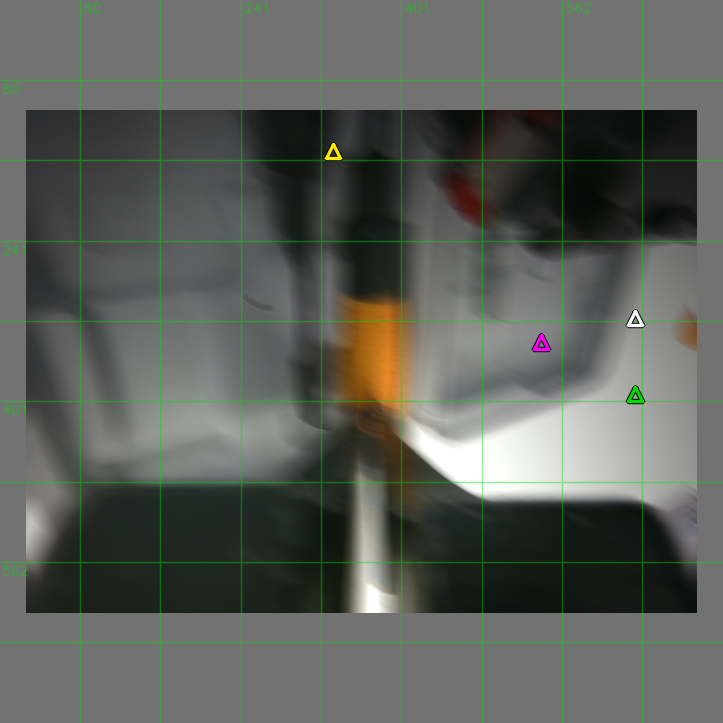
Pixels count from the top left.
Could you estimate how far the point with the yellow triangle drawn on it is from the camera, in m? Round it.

0.13 meters

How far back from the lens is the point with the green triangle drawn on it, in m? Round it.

0.31 meters

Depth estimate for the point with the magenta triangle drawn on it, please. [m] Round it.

0.21 meters

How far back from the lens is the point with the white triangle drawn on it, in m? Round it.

0.27 meters

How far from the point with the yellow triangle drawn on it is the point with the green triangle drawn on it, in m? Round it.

0.30 meters

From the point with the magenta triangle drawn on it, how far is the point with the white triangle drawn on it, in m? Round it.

0.11 meters

